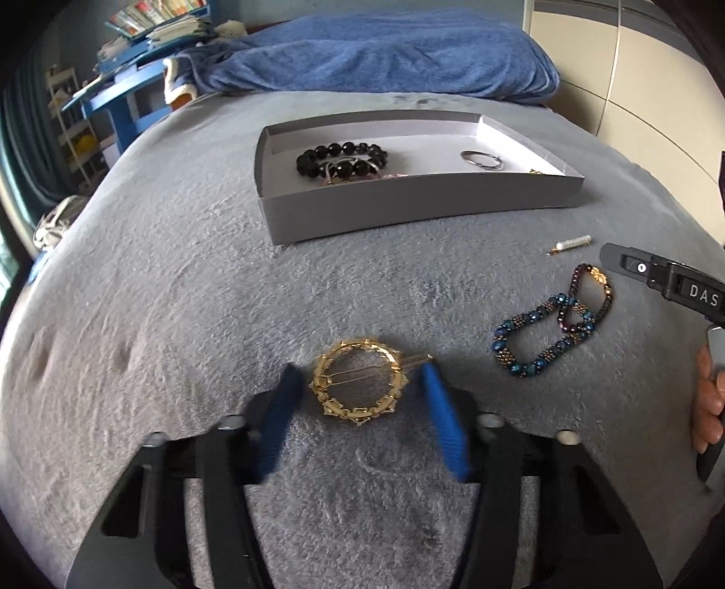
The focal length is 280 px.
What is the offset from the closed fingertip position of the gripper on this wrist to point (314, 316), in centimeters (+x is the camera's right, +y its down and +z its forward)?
(-2.3, -2.6, 0.6)

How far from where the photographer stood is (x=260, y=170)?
18.3 centimetres

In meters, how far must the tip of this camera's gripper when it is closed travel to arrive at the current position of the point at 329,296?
0.042

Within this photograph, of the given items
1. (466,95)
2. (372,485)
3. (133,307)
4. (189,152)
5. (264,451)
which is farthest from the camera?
(466,95)

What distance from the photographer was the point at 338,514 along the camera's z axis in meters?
0.079

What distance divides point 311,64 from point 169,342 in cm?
91.6

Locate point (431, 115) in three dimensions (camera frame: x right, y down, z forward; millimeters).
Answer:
(88, -236, 293)

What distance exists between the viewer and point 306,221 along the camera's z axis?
16.0 cm

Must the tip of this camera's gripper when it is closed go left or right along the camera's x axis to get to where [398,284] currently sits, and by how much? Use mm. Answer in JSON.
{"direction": "right", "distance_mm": 20}

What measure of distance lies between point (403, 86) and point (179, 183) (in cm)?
76.2

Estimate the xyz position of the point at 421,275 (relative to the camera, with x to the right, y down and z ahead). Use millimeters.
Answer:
(33, -14, 153)

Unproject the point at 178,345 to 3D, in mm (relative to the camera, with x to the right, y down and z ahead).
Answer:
(-98, 25, 124)

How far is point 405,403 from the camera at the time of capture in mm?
108

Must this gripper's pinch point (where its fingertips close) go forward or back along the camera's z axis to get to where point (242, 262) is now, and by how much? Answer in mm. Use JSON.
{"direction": "forward", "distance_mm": 32}

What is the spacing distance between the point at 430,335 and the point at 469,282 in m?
0.043

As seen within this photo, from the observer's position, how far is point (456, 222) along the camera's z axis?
185mm

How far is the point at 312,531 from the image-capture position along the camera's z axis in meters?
0.074

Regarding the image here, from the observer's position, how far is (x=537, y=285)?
0.149 m

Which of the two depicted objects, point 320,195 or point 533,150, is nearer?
point 320,195

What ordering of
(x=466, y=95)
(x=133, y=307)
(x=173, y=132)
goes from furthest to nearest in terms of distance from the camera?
(x=466, y=95) > (x=173, y=132) > (x=133, y=307)

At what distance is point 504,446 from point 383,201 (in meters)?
0.145

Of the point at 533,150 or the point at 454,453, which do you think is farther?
the point at 533,150

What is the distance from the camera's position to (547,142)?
1.272ft

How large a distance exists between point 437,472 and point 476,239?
144 millimetres

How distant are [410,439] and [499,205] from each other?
0.181m

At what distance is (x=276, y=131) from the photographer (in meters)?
0.262

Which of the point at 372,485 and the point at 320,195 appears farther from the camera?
the point at 320,195
